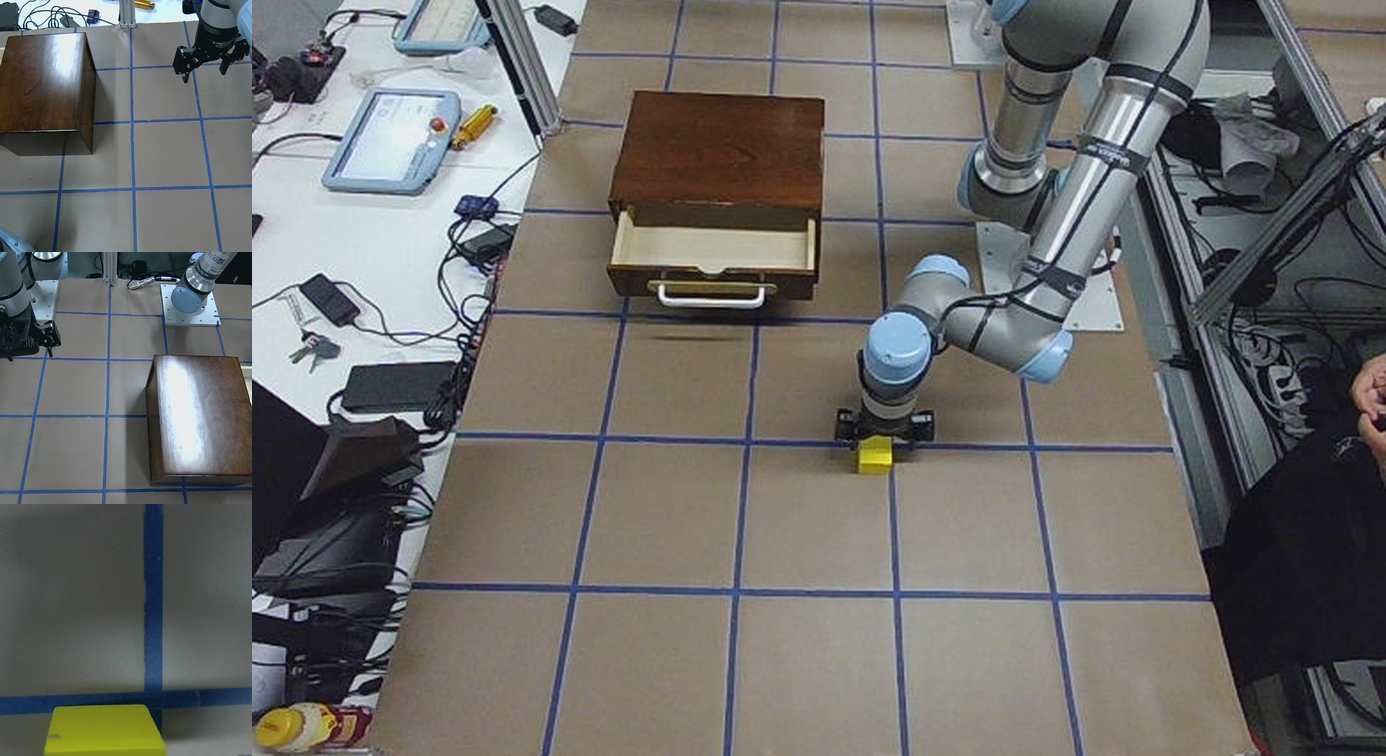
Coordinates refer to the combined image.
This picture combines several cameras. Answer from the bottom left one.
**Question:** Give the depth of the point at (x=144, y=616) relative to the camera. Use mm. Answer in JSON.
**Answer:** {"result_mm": 186}

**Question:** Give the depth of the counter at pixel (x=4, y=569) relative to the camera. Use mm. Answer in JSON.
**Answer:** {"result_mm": 174}

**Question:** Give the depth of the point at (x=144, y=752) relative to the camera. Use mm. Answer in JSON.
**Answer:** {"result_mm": 141}

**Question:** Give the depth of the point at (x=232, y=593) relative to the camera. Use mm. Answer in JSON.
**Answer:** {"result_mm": 190}

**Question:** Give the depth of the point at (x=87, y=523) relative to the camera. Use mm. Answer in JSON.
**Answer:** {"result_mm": 176}

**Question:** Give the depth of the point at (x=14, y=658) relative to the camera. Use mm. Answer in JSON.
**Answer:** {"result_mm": 180}

